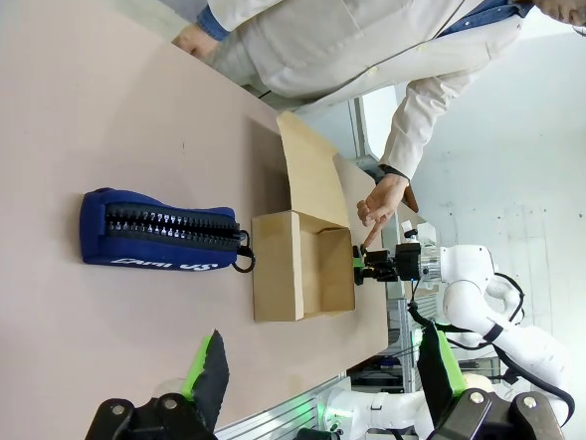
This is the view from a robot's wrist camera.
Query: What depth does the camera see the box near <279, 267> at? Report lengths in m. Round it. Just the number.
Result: 0.59
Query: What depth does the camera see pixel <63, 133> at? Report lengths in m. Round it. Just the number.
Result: 0.35
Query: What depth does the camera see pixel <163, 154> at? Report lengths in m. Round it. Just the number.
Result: 0.49
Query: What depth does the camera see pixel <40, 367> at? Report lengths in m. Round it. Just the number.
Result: 0.29
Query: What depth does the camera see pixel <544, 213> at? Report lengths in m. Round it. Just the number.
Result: 2.72
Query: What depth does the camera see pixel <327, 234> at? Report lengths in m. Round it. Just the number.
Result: 0.82
